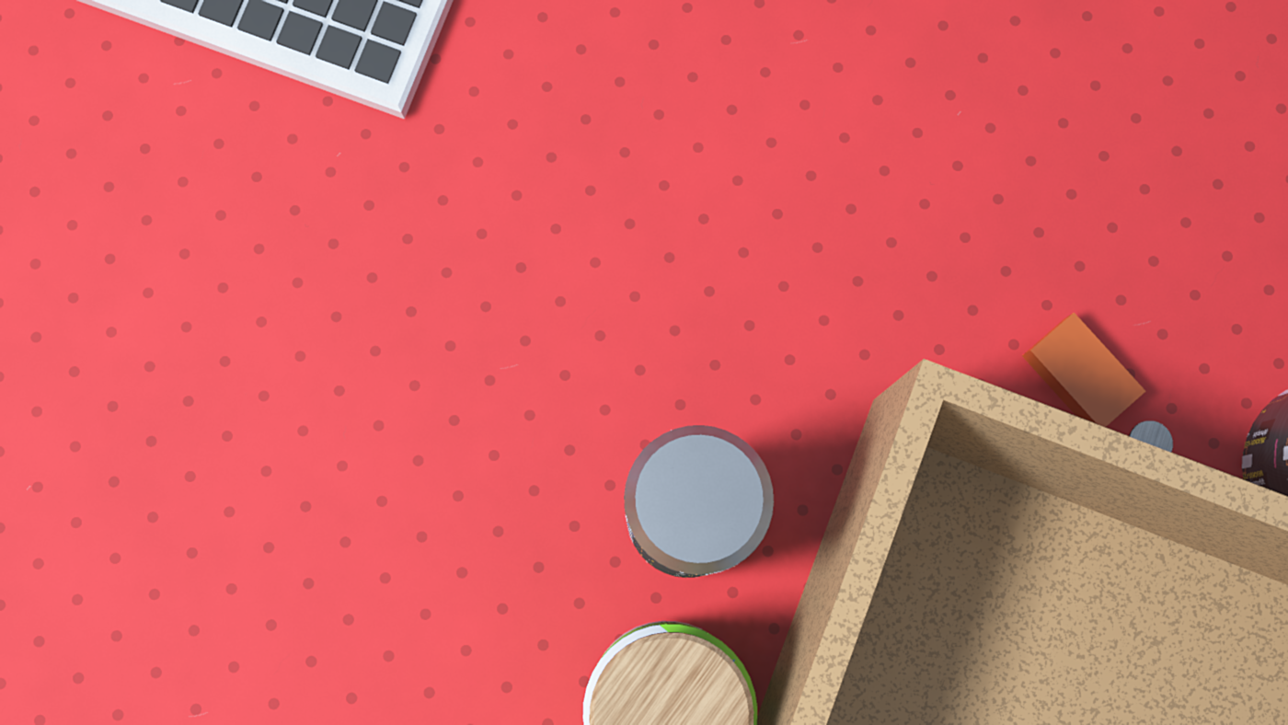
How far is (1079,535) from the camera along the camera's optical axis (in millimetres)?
660

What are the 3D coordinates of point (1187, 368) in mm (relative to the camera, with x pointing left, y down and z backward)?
(-243, 3, -674)

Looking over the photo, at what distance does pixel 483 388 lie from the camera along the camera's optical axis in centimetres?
67.2

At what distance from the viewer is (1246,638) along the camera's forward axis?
65.3cm

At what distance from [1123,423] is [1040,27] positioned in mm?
187

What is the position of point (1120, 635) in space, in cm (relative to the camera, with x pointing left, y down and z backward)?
(-20.6, 11.8, -65.3)

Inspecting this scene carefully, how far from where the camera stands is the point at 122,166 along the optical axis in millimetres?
686

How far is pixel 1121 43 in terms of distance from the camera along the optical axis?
0.697 m

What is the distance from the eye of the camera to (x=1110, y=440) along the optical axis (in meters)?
0.549

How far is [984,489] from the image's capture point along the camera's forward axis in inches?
26.09

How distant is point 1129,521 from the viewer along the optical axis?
25.68 inches

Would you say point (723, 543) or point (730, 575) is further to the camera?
point (730, 575)

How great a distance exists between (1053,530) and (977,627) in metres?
0.054

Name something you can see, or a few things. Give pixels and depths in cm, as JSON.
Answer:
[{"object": "block", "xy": [1083, 372], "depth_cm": 65.8}]

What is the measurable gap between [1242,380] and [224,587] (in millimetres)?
459

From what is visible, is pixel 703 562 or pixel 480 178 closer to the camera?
pixel 703 562

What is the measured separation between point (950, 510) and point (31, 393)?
41.0 centimetres
